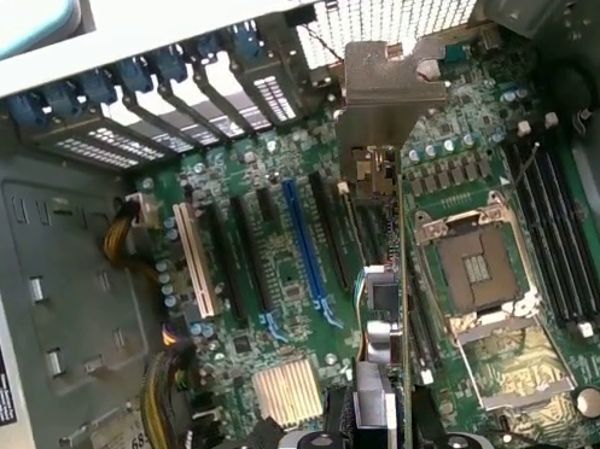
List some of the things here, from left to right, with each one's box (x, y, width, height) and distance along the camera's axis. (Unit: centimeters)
- yellow black cable bundle: [103, 200, 55, 82]; 29.6 cm
- black memory slot: [203, 203, 46, 125]; 35.9 cm
- black memory slot: [231, 197, 43, 117]; 35.0 cm
- blue expansion slot: [281, 179, 62, 149]; 35.2 cm
- black memory slot: [309, 171, 44, 120]; 34.7 cm
- black memory slot: [407, 252, 35, 116]; 34.5 cm
- black memory slot: [408, 326, 25, 52]; 34.0 cm
- black memory slot: [409, 308, 24, 60]; 34.5 cm
- black memory slot: [505, 145, 67, 180]; 34.2 cm
- black memory slot: [517, 148, 62, 174]; 34.4 cm
- black memory slot: [532, 148, 64, 168]; 34.6 cm

